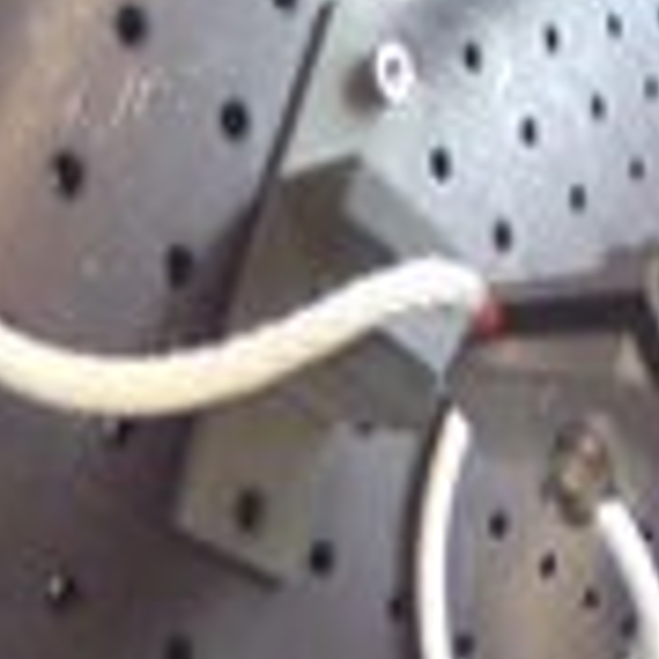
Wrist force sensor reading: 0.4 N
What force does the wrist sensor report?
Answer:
The wrist sensor reports a force of 0.4 N.
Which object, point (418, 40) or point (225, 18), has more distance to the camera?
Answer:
point (418, 40)
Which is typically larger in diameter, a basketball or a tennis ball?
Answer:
A basketball is typically larger in diameter than a tennis ball.
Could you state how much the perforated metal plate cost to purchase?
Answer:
The price of the perforated metal plate cannot be determined from the photo.
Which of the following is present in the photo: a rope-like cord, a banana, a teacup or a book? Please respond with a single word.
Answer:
Cord
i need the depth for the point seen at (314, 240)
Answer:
14.3cm
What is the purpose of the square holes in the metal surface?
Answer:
The holes in the metal surface are round rather than square, and the photo does not establish their purpose.
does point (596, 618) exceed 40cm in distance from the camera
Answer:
no
